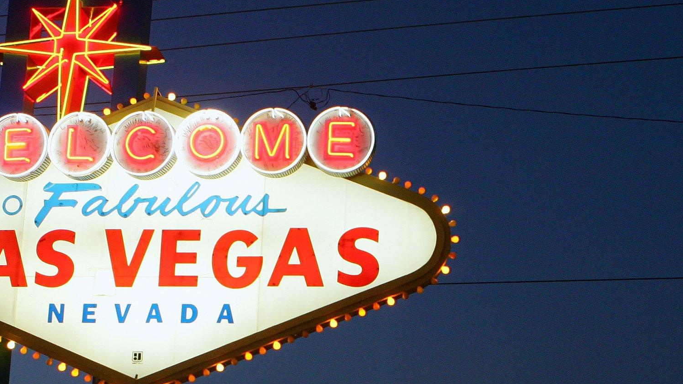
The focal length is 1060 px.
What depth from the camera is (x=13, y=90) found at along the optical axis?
1687 cm

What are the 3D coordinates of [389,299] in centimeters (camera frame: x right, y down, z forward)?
(66, 149, 1468)

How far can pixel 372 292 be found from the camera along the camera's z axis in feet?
47.9

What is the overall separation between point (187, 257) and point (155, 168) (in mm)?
1375

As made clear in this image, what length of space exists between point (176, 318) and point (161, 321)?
0.22m

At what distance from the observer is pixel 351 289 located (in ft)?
48.3

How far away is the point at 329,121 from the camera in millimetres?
15294

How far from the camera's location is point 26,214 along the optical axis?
15973 mm

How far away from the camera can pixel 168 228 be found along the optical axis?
15603mm

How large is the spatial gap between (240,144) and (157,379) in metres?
3.56

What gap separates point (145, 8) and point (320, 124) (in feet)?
12.8

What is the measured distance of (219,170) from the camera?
50.6 ft

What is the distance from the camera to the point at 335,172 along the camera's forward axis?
1516cm

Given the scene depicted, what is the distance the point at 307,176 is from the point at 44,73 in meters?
4.70

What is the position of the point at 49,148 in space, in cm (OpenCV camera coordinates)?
(-435, -65, 1571)

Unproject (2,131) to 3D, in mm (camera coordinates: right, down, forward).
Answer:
(-5133, -912, 15961)

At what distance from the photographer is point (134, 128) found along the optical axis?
1558 centimetres

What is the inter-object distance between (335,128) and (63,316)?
4.78m
